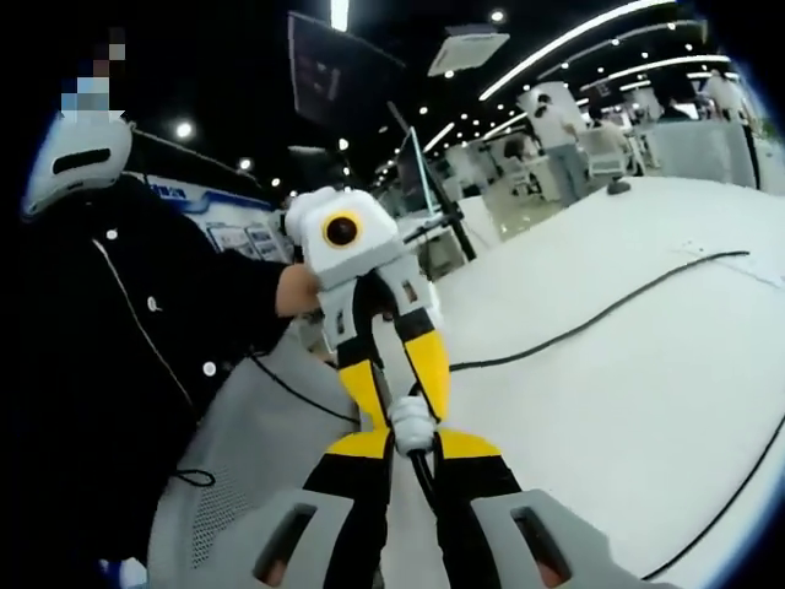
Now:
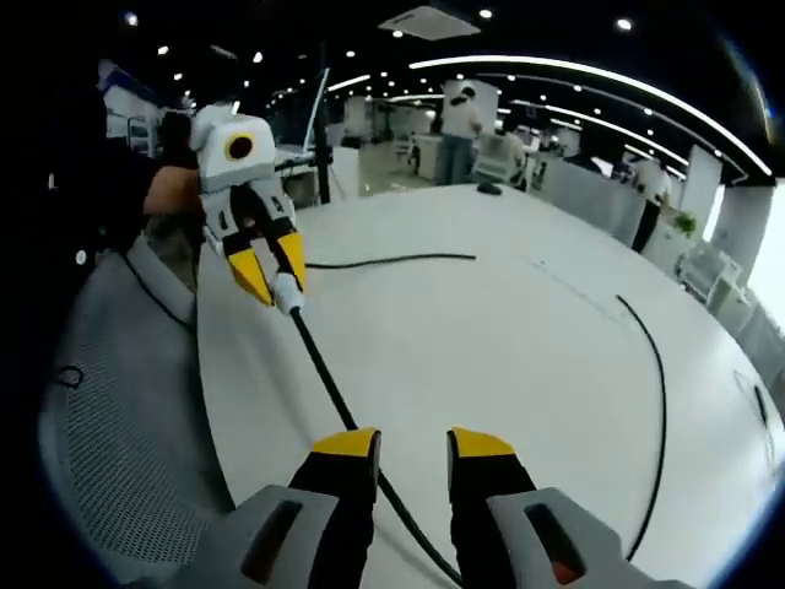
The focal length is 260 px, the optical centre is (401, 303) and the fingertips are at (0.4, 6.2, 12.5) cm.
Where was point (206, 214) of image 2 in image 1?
[325, 315]
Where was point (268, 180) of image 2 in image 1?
[396, 262]
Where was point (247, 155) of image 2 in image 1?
[355, 238]
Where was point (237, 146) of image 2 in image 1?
[336, 231]
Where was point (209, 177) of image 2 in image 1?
[319, 272]
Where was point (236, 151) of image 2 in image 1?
[338, 237]
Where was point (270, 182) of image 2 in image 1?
[400, 262]
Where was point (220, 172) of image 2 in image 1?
[331, 264]
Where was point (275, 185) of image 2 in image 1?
[408, 264]
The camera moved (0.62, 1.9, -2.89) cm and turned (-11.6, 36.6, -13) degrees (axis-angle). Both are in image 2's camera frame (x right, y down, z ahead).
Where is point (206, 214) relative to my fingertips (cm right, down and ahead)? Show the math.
Same point in image 1: (325, 315)
Lens distortion: too large to triangulate
Estimated depth ≈ 17.3 cm
Right of the camera ≈ -17.4 cm
Down from the camera ≈ -8.0 cm
From the fingertips = (right, down, depth) - fingertips = (-17.4, -8.0, 17.3) - (0.4, 6.2, 12.5) = (-17.8, -14.2, 4.8) cm
Would the fingertips close on that exact spot? no
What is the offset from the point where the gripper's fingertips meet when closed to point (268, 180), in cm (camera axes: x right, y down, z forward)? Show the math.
Same point in image 1: (396, 262)
Lens distortion: too large to triangulate
Estimated depth ≈ 21.6 cm
Right of the camera ≈ -13.5 cm
Down from the camera ≈ -12.4 cm
From the fingertips = (right, down, depth) - fingertips = (-13.5, -12.4, 21.6) - (0.4, 6.2, 12.5) = (-13.9, -18.6, 9.1) cm
Would the fingertips close on that exact spot? no
